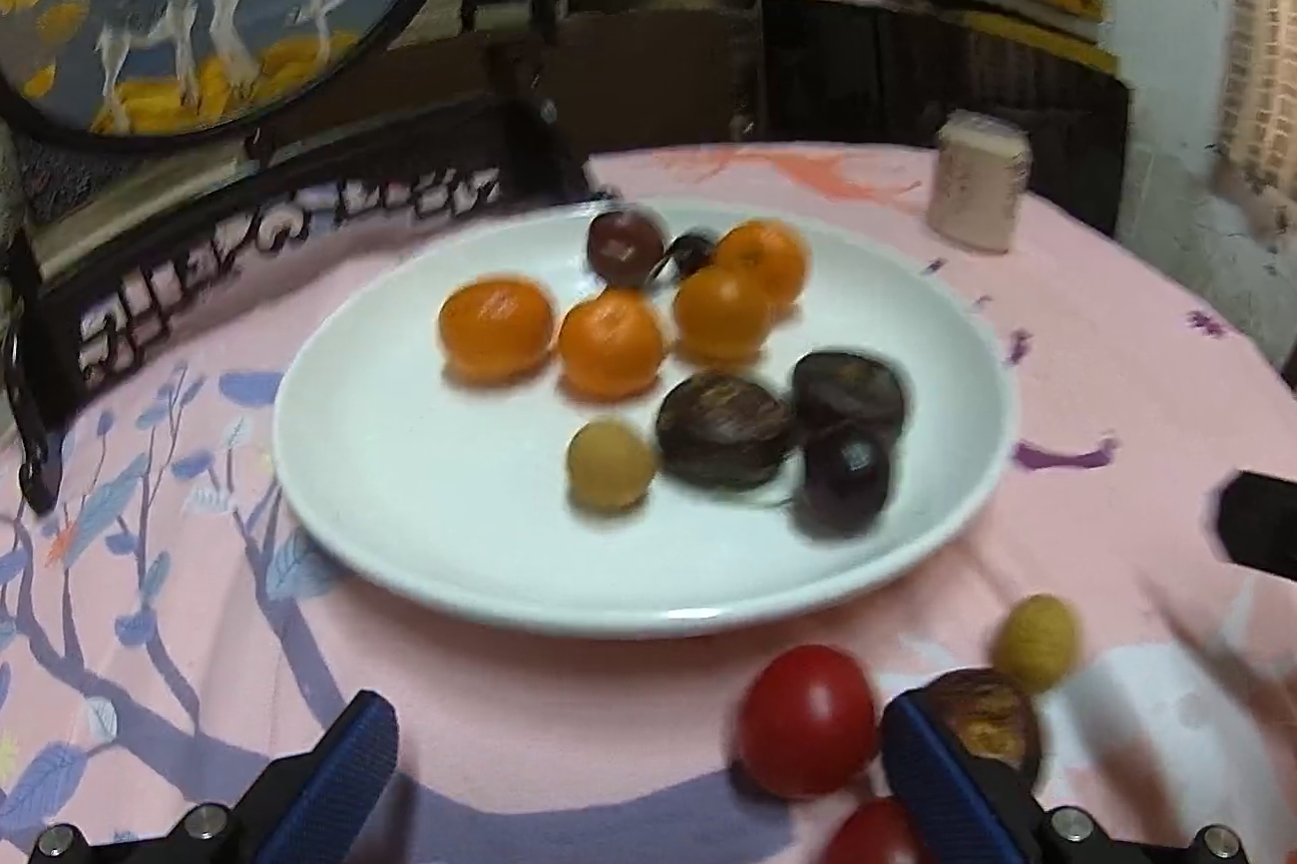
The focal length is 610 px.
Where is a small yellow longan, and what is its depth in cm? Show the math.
Location: (612, 467)
Opposite edges: (611, 419), (611, 513)
Apparent size = 513 - 419 = 94 px
Real size: about 2.5 cm
Depth = focal length * real size / apparent size = 610 * 2.5 / 94 = 16.2 cm
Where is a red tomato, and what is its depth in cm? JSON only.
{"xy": [805, 723], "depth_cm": 10.9}
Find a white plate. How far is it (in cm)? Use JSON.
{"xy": [428, 485], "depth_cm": 18.7}
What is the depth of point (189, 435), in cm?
22.3
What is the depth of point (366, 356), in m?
0.222
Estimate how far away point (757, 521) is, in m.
0.170
